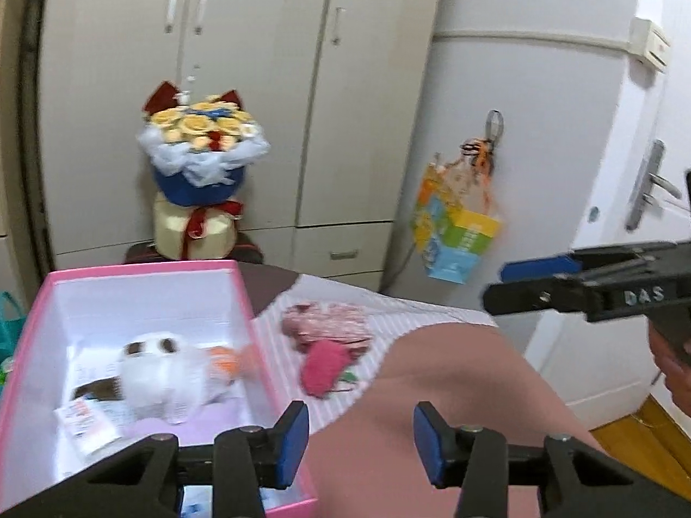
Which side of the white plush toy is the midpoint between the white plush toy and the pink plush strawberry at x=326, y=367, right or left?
Right.
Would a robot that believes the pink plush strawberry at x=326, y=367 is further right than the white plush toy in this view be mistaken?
No.
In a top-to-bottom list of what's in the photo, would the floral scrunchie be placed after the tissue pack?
No.
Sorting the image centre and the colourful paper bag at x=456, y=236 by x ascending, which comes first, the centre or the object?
The centre.
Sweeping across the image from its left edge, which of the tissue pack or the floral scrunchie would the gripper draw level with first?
The tissue pack.
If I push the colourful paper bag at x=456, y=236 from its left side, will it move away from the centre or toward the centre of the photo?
Away from the centre.
